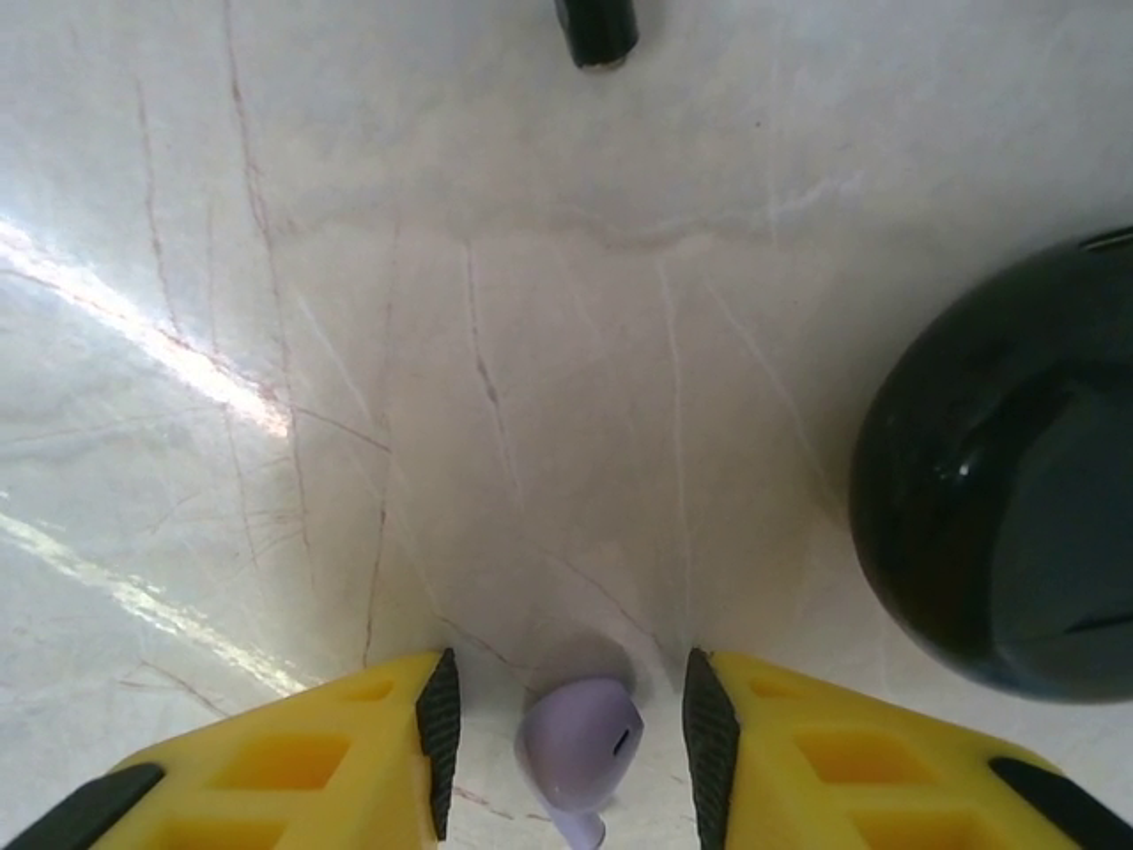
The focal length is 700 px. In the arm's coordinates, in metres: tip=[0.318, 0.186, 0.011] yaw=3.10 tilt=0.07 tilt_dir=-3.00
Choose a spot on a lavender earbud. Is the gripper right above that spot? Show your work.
Lavender earbud: at (585, 744)
Where the gripper would land: (569, 689)
Error right in the picture: about 0.002 m
Error up in the picture: about -0.004 m
Picture right, in the arm's axes = (cos(yaw), sin(yaw)) = (cos(3.10), sin(3.10)) = (-0.999, 0.042)
Picture up, in the arm's axes = (-sin(yaw), cos(yaw)) = (-0.042, -0.999)
Move = error right * picture right + error up * picture up = 0.002 * (-0.999, 0.042) + (-0.004) * (-0.042, -0.999) = (-0.002, 0.004) m
Goal = tip + move = (0.318, 0.186) + (-0.002, 0.004) = (0.316, 0.190) m
Length of the move = sqrt((-0.002)^2 + 0.004^2) = 0.004 m
Lined up (within 0.02 m)? 0.004 < 0.02, so yes
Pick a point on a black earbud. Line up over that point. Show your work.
Black earbud: at (597, 27)
Where the gripper would land: (569, 689)
Error right in the picture: about 0.003 m
Error up in the picture: about 0.076 m
Picture right, in the arm's axes = (cos(yaw), sin(yaw)) = (cos(3.10), sin(3.10)) = (-0.999, 0.042)
Picture up, in the arm's axes = (-sin(yaw), cos(yaw)) = (-0.042, -0.999)
Move = error right * picture right + error up * picture up = 0.003 * (-0.999, 0.042) + 0.076 * (-0.042, -0.999) = (-0.006, -0.076) m
Goal = tip + move = (0.318, 0.186) + (-0.006, -0.076) = (0.312, 0.110) m
Length of the move = sqrt((-0.006)^2 + (-0.076)^2) = 0.076 m
Already lined up (within 0.02 m)? 0.076 >= 0.02, so no
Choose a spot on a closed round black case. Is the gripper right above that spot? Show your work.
Closed round black case: at (1009, 514)
Where the gripper would land: (569, 689)
Error right in the picture: about 0.038 m
Error up in the picture: about 0.038 m
Picture right, in the arm's axes = (cos(yaw), sin(yaw)) = (cos(3.10), sin(3.10)) = (-0.999, 0.042)
Picture up, in the arm's axes = (-sin(yaw), cos(yaw)) = (-0.042, -0.999)
Move = error right * picture right + error up * picture up = 0.038 * (-0.999, 0.042) + 0.038 * (-0.042, -0.999) = (-0.040, -0.036) m
Goal = tip + move = (0.318, 0.186) + (-0.040, -0.036) = (0.278, 0.150) m
Length of the move = sqrt((-0.040)^2 + (-0.036)^2) = 0.054 m
Lined up (within 0.02 m)? 0.054 >= 0.02, so no
